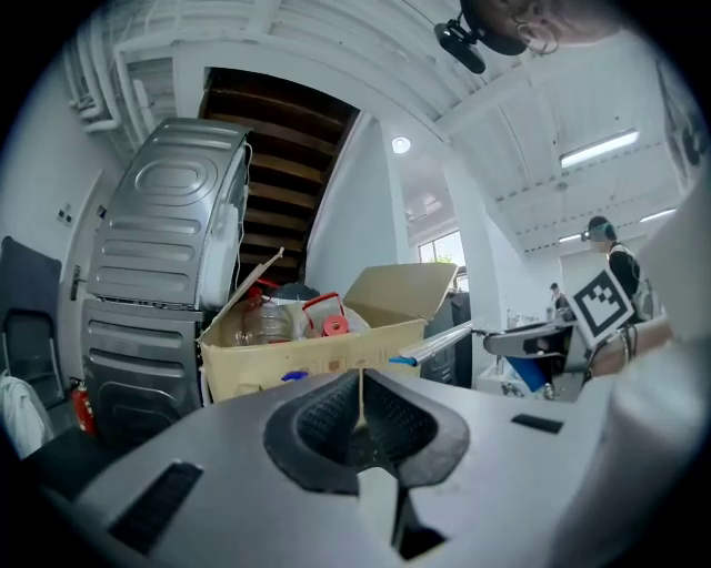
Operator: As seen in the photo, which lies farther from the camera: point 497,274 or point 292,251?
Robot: Point 292,251.
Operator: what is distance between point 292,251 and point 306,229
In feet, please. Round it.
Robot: 1 foot.
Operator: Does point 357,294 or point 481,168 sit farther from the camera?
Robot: Point 481,168.
